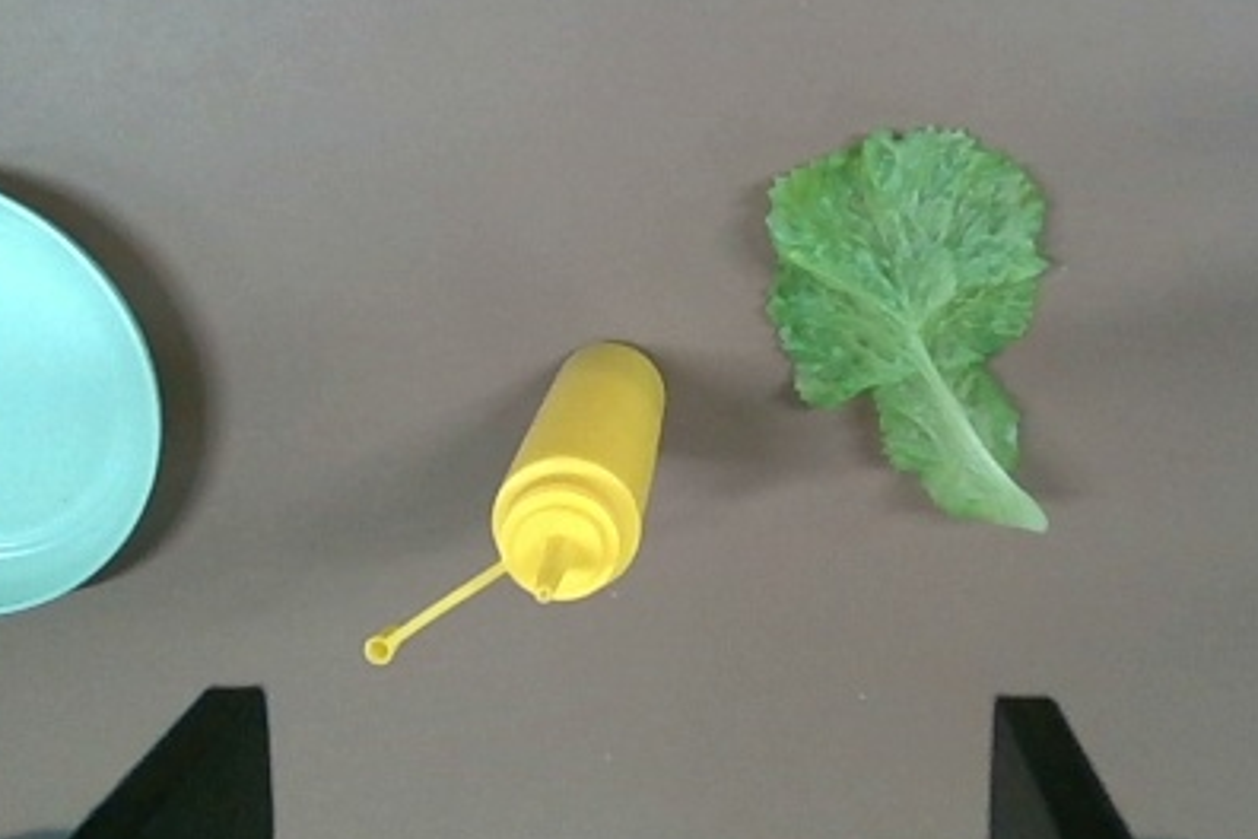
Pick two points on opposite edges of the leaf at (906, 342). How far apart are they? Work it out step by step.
True size ≈ 13.9 cm
Edge pixels: (905, 473), (909, 133)
Apparent size = √((909 - 905)² + (473 - 133)²) = 340 px
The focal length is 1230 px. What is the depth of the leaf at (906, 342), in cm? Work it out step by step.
Distance from the camera = focal length · true size / apparent size = 1230 · 13.9 / 340 = 50.3 cm
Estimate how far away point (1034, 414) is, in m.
0.52
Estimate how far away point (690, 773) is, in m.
0.57
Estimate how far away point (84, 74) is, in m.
0.50
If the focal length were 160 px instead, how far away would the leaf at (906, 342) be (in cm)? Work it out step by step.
Distance from the camera = focal length · true size / apparent size = 160 · 13.9 / 340 = 6.5 cm
